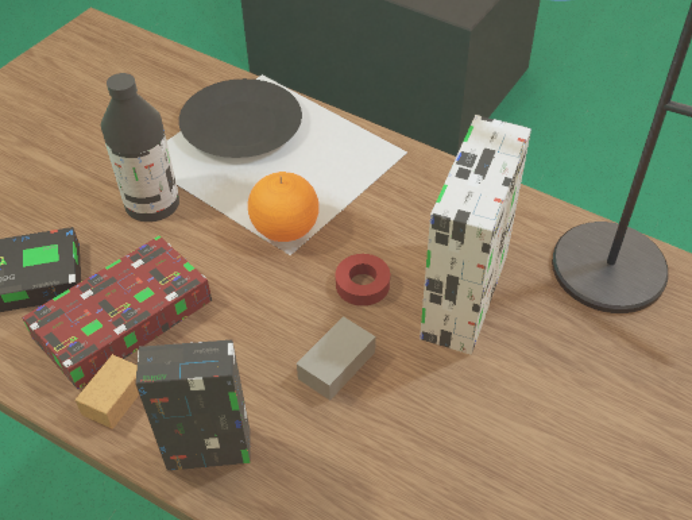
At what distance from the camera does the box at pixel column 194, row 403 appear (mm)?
Around 777 millimetres.
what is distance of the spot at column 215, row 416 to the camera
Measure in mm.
Around 796 millimetres.
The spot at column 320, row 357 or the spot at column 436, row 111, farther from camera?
The spot at column 436, row 111.
